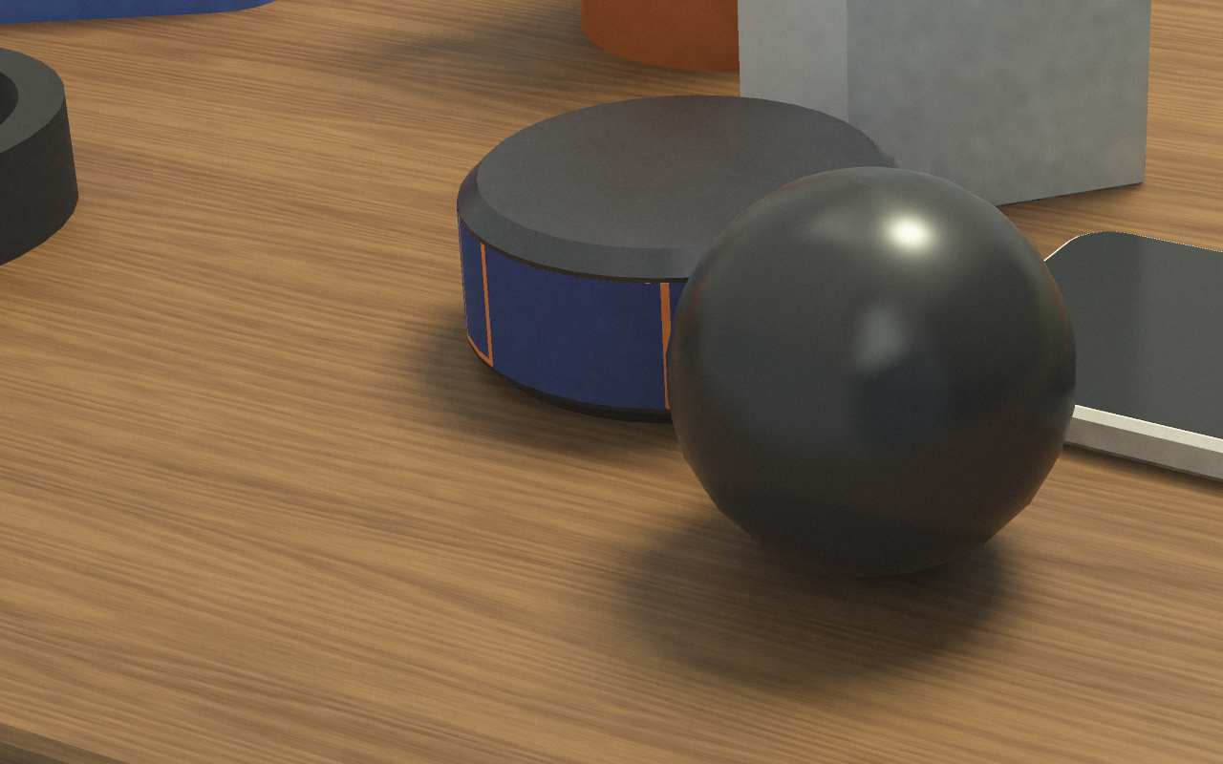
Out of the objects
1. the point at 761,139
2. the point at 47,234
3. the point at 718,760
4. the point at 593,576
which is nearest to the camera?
the point at 718,760

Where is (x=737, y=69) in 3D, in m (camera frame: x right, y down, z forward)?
(0.030, -0.075, 0.713)

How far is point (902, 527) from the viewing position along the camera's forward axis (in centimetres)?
46.5

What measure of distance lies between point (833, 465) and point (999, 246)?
44mm

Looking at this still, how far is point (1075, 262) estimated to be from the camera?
0.584m

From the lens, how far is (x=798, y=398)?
0.458m

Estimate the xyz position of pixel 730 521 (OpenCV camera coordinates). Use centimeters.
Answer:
(2.0, 2.4, 51.4)

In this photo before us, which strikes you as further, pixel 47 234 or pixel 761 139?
pixel 47 234

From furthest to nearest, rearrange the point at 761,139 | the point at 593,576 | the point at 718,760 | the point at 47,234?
the point at 47,234 → the point at 761,139 → the point at 593,576 → the point at 718,760

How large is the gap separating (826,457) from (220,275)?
0.654ft

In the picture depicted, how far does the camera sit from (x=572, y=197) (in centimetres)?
55.6

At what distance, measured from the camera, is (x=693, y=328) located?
0.474 m

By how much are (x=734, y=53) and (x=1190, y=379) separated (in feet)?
0.676

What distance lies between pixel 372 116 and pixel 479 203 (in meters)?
0.146

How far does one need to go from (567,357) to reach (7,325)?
12.7 centimetres

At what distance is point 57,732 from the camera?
463mm

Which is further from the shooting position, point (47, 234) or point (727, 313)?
point (47, 234)

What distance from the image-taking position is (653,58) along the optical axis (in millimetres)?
719

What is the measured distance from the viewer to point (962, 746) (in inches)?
17.63

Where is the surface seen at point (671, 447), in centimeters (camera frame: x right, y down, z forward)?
(1.1, 1.2, 54.0)

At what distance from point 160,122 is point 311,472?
0.615ft

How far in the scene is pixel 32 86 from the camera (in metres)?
0.657
